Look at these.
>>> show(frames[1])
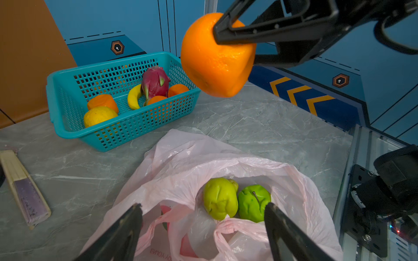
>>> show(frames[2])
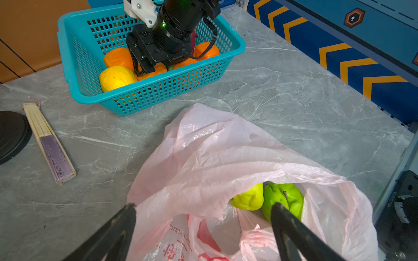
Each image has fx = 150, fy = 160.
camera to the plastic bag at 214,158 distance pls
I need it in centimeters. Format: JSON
{"estimate_cm": 17.3}

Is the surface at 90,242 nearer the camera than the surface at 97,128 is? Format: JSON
{"estimate": true}

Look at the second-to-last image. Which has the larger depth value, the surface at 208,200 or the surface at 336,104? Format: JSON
{"estimate": "surface at 336,104"}

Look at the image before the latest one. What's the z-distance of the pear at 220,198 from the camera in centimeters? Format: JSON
{"estimate_cm": 25.7}

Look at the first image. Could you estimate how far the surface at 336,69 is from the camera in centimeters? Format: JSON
{"estimate_cm": 50.5}

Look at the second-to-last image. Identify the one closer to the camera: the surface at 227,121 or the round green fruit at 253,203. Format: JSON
{"estimate": "round green fruit at 253,203"}

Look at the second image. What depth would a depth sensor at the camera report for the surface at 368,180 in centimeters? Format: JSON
{"estimate_cm": 32.3}

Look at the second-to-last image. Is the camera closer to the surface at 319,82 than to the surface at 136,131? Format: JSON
{"estimate": false}

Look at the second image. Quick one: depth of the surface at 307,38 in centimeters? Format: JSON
{"estimate_cm": 55.2}

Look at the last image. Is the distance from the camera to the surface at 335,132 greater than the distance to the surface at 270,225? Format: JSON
{"estimate": true}

